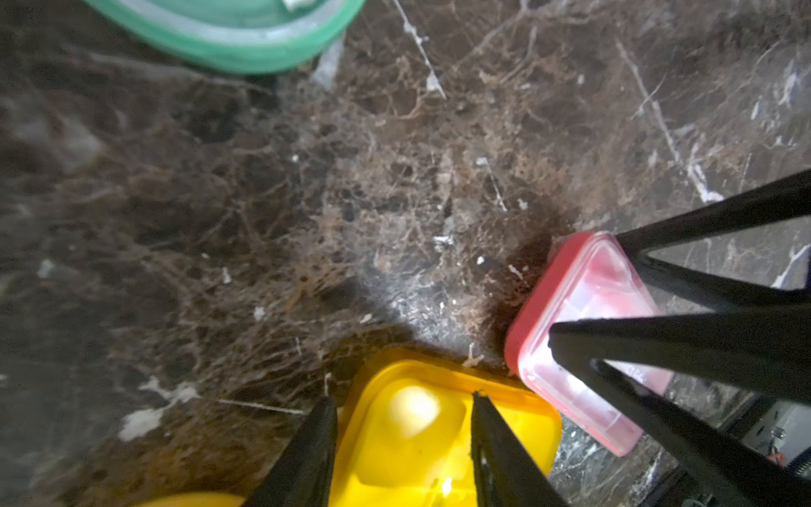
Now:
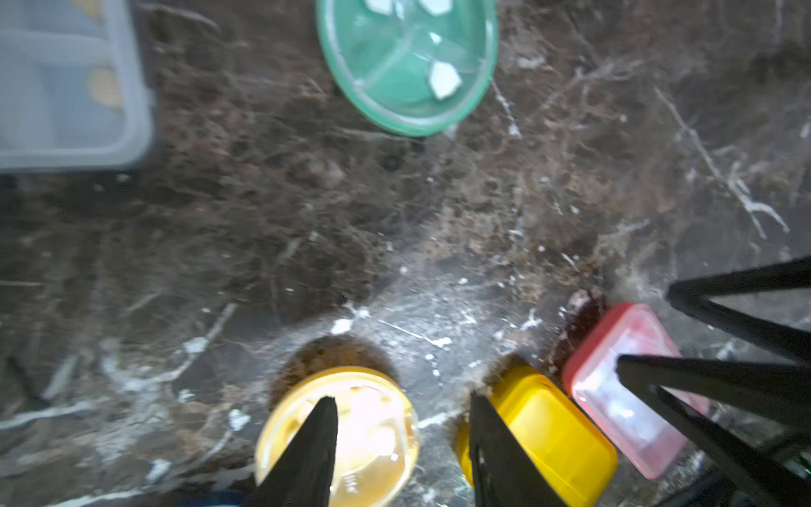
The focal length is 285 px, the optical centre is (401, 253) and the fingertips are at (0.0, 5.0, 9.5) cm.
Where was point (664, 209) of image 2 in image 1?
[625, 201]
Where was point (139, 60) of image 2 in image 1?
out of view
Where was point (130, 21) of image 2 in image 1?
out of view
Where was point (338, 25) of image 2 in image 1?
out of view
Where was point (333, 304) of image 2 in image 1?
[115, 389]
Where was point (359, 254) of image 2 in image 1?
[161, 294]
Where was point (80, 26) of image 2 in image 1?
out of view
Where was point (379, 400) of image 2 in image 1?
out of view
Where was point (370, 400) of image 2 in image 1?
out of view
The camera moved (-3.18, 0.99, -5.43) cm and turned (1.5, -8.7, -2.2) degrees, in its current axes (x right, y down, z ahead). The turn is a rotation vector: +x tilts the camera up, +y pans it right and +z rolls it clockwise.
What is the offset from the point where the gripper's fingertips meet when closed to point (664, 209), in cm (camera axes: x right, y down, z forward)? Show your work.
Match in image 1: (625, 201)
Lens distortion: small
Corrected for the turn = (625, 201) rotated by (-1.5, 8.7, 2.2) degrees = (706, 212)
Shift in x = 706 - 664 = 42 px
Pixels from centre = 706 - 401 = 305 px
Depth = (focal length × move right - pixels from centre × move ahead) / shift = (285 × (-3.18) - 305 × (-5.43)) / 42 = (-906.3 - (-1656.15)) / 42 = 749.85 / 42 = 17.9 cm
Right of the camera = (x - centre x) × depth / focal length = (664 - 401) × 17.9 / 285 = 16.5 cm
Down from the camera = (y - centre y) × depth / focal length = (209 - 253) × 17.9 / 285 = -2.8 cm
From the fingertips = (right, down, depth) - fingertips = (16.5, -2.8, 17.9) - (0.0, 5.0, 9.5) = (16.5, -7.8, 8.4) cm
Between the fingers? no
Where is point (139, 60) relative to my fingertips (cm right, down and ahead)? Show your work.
Match in image 1: out of view, so can't triangulate
Estimated depth ≈ 9.8 cm
Right of the camera ≈ -9.1 cm
Down from the camera ≈ -6.3 cm
From the fingertips = (right, down, depth) - fingertips = (-9.1, -6.3, 9.8) - (0.0, 5.0, 9.5) = (-9.1, -11.3, 0.3) cm
Between the fingers? no
